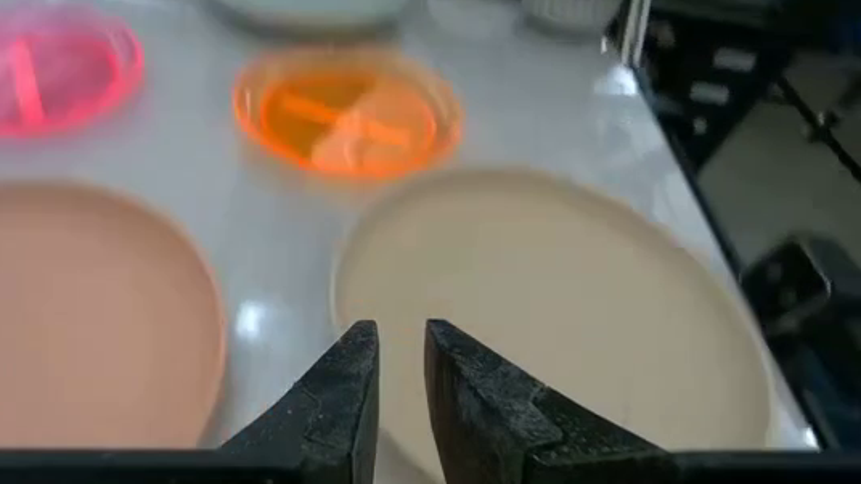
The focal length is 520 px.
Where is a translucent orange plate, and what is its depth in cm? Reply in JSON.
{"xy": [352, 111], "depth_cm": 37.1}
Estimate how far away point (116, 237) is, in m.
0.256
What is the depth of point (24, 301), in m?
0.233
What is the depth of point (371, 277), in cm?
25.3
